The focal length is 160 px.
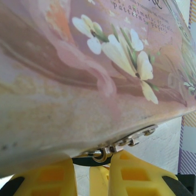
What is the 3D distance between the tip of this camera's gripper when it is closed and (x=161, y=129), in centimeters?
36.5

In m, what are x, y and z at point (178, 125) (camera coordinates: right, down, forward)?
(0.248, 0.085, 0.501)

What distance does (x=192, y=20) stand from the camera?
55.2cm

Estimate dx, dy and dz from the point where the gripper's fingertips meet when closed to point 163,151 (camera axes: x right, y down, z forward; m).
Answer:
(0.177, 0.107, 0.341)

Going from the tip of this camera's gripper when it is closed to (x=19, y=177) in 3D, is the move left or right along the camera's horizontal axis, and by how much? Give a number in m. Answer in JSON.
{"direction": "left", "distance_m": 0.027}

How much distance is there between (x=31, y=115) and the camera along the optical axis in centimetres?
4.0

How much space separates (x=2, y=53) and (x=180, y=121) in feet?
1.80

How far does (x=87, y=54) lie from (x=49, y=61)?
0.01 metres

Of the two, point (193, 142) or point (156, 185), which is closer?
point (156, 185)

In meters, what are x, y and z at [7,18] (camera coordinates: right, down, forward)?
(-0.026, -0.023, 0.045)

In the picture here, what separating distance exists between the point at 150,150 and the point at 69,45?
38.3 centimetres

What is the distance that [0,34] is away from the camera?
0.141ft

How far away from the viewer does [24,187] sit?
5.4cm

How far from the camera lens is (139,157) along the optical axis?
0.34 metres

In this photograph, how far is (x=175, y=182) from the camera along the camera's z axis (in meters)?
0.06

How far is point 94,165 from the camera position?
0.07 meters

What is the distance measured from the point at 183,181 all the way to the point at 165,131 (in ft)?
0.95

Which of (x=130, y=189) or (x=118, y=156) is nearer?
(x=130, y=189)

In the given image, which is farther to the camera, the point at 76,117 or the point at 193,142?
the point at 193,142

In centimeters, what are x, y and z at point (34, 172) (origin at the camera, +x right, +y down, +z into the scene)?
(-2.6, 3.1, 6.4)

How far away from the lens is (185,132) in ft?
1.88

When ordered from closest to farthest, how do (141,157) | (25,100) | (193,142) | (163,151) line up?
(25,100) < (141,157) < (163,151) < (193,142)

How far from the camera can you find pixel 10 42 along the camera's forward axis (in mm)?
43

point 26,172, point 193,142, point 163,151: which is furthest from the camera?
point 193,142

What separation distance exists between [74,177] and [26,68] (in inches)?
1.77

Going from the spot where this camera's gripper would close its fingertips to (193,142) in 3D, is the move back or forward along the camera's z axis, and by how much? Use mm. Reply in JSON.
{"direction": "forward", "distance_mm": 464}

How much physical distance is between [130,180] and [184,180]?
5.25 inches
